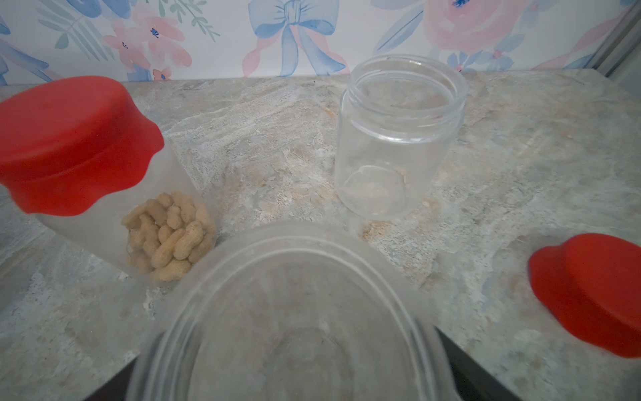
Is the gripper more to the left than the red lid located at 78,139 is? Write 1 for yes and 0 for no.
0
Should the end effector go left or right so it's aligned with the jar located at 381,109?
right
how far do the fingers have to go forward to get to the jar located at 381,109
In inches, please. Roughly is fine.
3in
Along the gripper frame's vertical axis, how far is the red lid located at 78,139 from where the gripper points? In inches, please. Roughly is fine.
3in up
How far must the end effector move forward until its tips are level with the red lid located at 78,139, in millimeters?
33mm
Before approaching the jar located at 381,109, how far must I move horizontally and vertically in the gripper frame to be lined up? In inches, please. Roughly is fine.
2in right; 3in up
